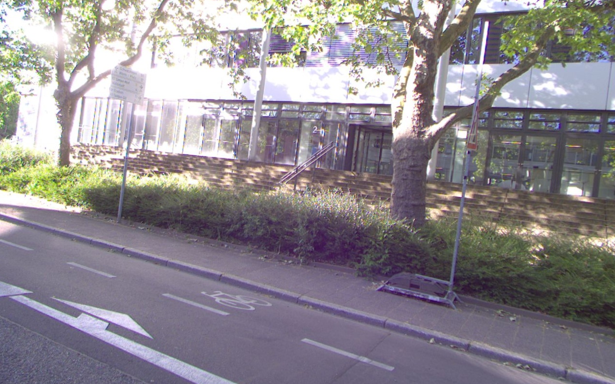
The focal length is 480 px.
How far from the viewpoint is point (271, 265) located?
8.67m

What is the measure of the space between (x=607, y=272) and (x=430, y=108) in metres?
3.69

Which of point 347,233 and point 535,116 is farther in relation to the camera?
point 535,116

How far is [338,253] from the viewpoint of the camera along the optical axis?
8738 mm

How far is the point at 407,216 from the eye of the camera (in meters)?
8.83

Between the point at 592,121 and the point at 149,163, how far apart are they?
19.0 meters

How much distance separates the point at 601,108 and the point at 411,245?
1398 centimetres

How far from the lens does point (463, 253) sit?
8.24 metres

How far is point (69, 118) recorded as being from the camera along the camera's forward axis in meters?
13.4

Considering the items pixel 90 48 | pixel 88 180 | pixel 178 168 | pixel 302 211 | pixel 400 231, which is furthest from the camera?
pixel 178 168

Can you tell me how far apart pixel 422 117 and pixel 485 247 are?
7.95 feet

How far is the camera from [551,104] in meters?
19.0

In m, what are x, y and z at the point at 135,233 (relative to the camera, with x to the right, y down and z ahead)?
(-3.70, 0.86, 9.94)

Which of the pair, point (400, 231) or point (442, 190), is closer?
point (400, 231)

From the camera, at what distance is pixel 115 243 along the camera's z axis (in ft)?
28.6

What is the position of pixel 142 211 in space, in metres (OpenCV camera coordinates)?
(-3.90, 0.43, 10.94)

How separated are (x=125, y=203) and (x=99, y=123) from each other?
22.7 m

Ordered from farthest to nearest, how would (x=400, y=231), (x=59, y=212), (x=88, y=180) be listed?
(x=88, y=180), (x=59, y=212), (x=400, y=231)

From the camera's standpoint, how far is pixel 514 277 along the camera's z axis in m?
7.58

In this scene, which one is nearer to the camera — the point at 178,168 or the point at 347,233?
the point at 347,233

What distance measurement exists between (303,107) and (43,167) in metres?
13.4

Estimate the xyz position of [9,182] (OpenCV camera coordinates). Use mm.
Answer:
(-8805, -278, 13313)

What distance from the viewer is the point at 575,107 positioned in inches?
734
